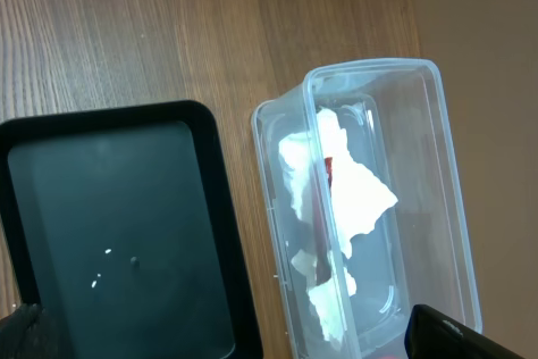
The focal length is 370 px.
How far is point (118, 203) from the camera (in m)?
0.34
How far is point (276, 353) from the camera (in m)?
0.41
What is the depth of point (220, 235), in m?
0.38
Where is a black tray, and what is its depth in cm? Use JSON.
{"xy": [110, 180], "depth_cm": 34.0}
